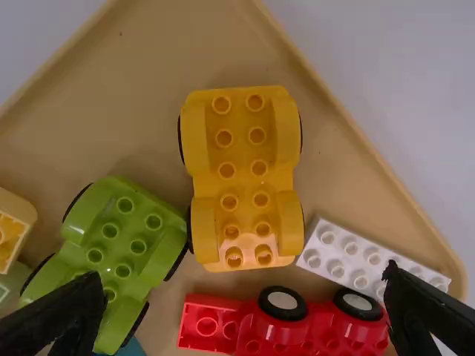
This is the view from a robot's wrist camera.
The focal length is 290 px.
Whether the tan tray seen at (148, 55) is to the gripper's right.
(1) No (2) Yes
1
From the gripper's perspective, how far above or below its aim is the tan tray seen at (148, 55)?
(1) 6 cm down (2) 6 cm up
2
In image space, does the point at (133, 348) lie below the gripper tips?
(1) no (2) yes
2
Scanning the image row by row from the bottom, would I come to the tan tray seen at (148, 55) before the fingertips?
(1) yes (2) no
2
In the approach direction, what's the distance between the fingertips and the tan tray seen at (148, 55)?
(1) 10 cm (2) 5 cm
1
